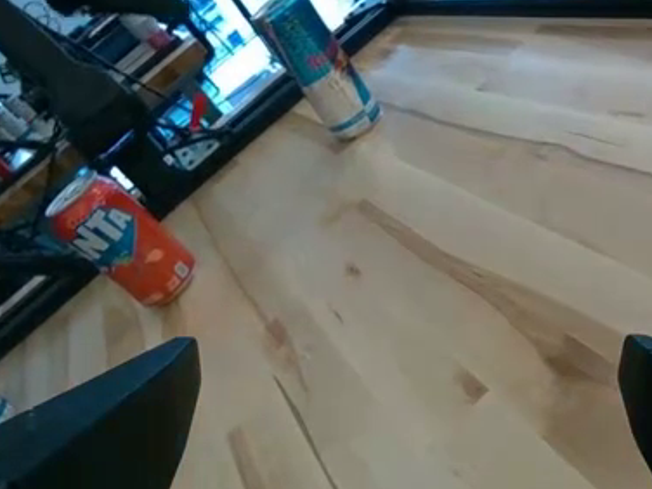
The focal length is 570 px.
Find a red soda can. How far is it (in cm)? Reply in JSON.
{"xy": [120, 238], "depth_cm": 47.7}
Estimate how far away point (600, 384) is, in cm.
24.1
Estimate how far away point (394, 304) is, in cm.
34.8
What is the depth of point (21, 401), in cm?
56.6
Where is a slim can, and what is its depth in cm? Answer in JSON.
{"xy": [318, 58], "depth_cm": 50.0}
